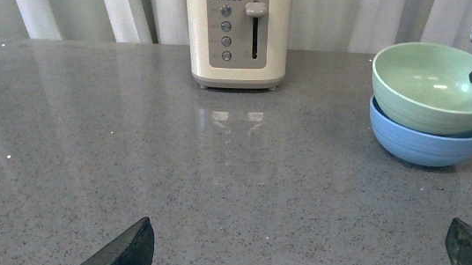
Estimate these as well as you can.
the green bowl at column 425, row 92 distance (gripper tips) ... 42 cm
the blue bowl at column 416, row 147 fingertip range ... 32 cm
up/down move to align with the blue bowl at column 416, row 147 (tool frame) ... down by 11 cm
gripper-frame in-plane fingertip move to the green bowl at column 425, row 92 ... right by 20 cm, down by 8 cm
